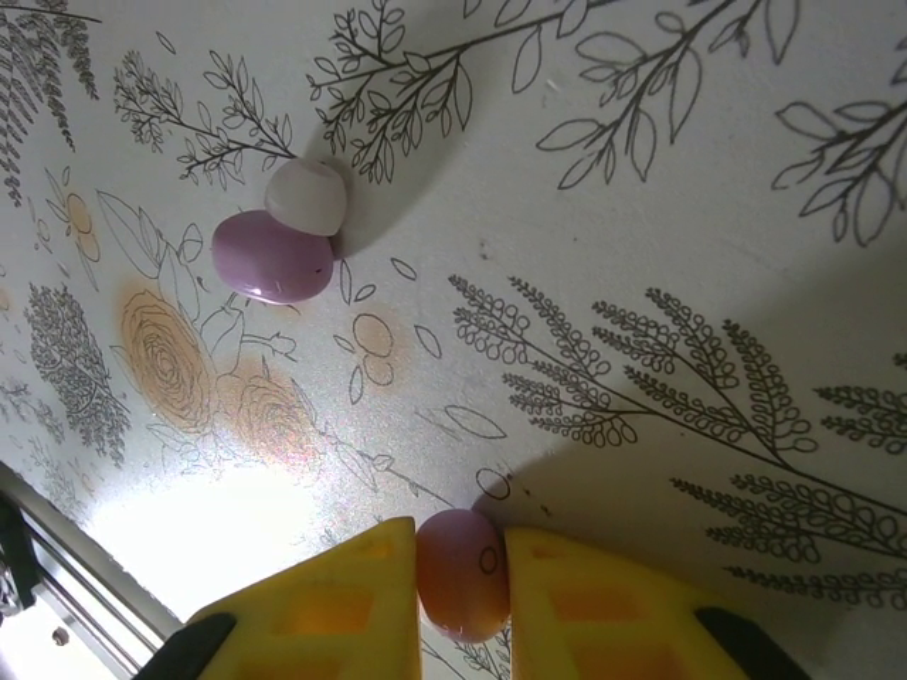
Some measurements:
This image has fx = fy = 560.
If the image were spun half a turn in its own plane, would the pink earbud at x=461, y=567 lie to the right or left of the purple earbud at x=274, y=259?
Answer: left
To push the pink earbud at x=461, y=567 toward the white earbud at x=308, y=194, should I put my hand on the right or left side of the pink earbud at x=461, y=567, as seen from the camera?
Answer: right
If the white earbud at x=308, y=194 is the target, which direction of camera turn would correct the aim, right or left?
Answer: left
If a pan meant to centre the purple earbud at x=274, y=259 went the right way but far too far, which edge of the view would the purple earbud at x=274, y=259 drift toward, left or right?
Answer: right
